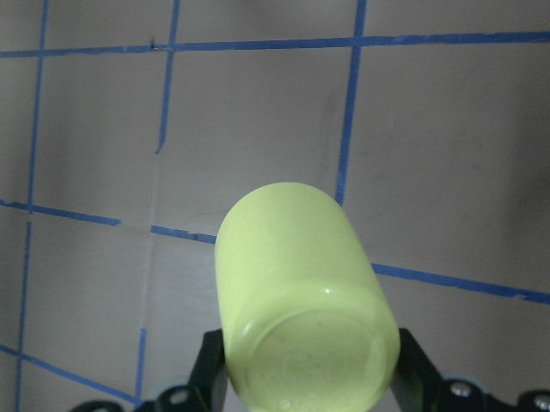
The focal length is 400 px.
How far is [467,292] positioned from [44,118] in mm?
622

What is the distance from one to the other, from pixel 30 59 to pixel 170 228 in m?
0.370

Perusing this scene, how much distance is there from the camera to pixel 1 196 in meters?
0.646

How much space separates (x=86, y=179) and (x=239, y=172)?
0.810ft

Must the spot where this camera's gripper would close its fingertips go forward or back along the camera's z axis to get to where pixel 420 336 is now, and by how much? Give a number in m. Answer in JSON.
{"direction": "forward", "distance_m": 0.241}

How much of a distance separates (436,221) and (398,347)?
28.9 cm

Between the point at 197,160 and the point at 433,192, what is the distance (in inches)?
11.03

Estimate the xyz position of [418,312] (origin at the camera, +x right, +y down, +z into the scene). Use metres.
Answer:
(0.143, 0.108, 0.402)

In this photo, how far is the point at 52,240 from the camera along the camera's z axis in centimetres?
60.1

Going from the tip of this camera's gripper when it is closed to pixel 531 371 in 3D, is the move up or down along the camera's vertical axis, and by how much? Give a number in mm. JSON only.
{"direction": "down", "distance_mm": 94}

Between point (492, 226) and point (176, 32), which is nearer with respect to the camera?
point (492, 226)

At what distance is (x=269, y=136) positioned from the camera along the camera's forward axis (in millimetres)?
464

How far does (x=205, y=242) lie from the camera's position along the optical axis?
498 mm

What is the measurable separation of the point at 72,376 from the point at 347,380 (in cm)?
59.6

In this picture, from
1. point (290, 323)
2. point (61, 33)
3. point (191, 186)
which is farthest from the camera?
point (61, 33)

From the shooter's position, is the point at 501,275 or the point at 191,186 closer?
the point at 501,275

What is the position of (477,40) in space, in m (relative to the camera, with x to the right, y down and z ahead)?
(0.192, -0.159, 0.381)

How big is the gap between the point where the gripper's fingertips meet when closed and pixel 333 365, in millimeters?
36

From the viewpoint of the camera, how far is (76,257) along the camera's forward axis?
22.88 inches

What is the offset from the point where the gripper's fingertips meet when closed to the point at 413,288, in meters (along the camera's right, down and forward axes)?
(0.127, 0.026, 0.244)

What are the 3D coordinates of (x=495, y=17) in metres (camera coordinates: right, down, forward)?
(0.207, -0.179, 0.376)

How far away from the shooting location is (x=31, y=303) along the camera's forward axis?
62.0 centimetres

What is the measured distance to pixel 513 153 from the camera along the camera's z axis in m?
0.370

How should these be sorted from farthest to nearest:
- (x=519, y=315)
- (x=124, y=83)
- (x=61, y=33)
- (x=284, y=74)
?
(x=61, y=33) → (x=124, y=83) → (x=284, y=74) → (x=519, y=315)

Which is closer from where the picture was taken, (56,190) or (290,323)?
(290,323)

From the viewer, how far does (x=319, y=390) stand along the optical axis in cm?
12.7

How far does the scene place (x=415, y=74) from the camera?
40.3 cm
